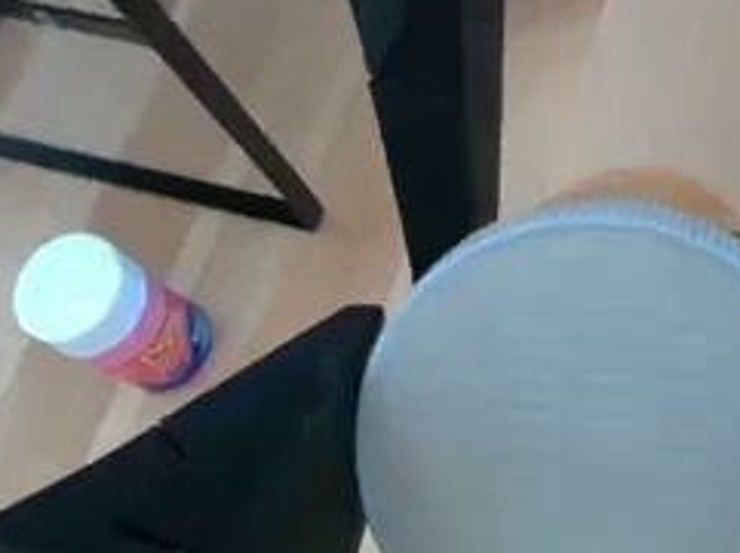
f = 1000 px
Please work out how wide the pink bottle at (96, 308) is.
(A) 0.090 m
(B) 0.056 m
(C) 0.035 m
(C)
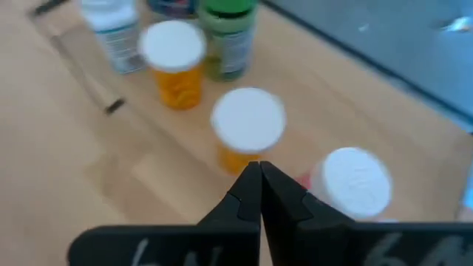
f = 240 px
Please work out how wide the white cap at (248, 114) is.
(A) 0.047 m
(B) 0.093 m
(A)
